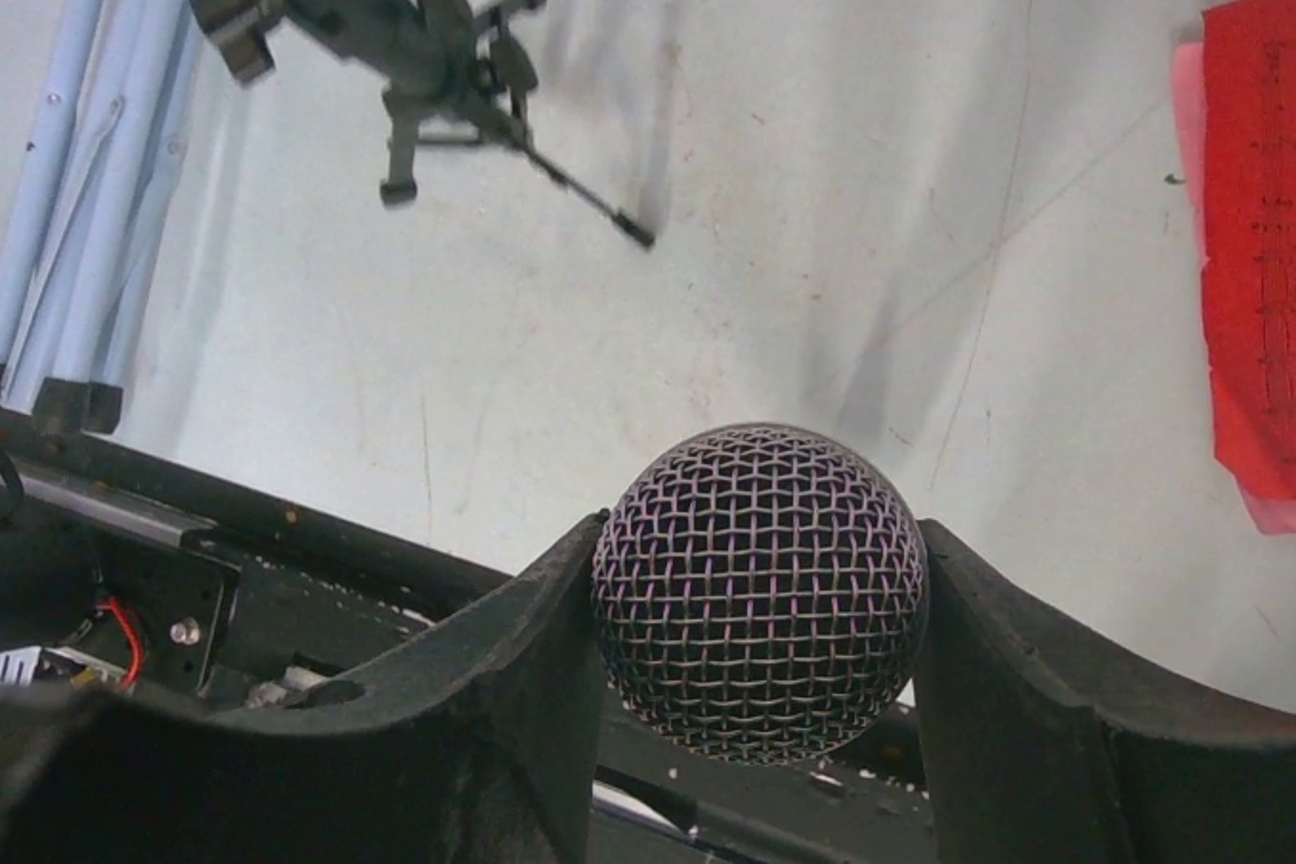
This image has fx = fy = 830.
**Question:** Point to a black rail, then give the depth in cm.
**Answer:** x=186, y=532, 44.7 centimeters

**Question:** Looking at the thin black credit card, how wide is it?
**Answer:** I'd need a view that shows the thin black credit card, and this one doesn't.

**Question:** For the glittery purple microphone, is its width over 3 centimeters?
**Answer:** Yes

